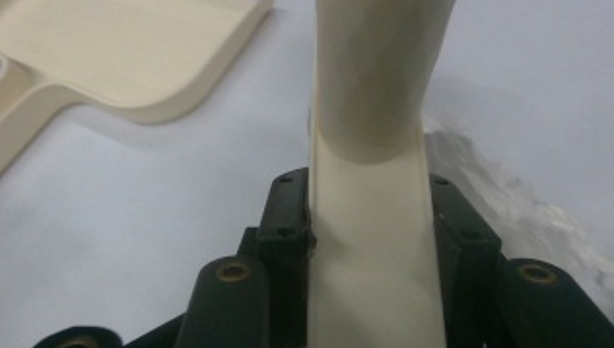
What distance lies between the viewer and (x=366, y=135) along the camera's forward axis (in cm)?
8.8

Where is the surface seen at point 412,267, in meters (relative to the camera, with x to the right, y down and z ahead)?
(0.021, 0.018, 0.081)

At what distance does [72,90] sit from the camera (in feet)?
0.709

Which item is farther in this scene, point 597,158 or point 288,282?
point 597,158

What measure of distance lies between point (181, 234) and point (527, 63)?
0.610 ft

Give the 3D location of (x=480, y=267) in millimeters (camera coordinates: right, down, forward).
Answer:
(32, 17, 76)

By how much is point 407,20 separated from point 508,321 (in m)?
0.047

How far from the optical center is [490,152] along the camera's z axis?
0.187 m

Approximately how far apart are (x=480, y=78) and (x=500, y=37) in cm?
3.0

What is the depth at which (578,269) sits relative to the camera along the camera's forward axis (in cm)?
15.5

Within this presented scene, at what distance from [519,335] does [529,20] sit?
8.40 inches

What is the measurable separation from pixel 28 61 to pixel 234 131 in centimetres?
14.3

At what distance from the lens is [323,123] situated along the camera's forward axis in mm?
93

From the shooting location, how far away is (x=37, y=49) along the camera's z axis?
25.7cm

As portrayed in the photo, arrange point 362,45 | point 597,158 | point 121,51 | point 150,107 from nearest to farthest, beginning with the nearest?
point 362,45, point 597,158, point 150,107, point 121,51

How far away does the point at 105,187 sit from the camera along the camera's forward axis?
204 millimetres

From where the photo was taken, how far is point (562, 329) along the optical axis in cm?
5.6

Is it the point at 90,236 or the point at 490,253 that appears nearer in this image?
the point at 490,253

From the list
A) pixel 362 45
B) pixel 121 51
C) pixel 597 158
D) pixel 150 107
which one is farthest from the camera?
pixel 121 51

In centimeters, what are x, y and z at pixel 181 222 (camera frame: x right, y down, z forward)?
(-5.6, 2.2, 19.0)

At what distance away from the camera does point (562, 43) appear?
0.212 m

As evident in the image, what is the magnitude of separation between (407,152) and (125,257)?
0.142 meters

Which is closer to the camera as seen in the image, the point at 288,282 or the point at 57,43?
the point at 288,282
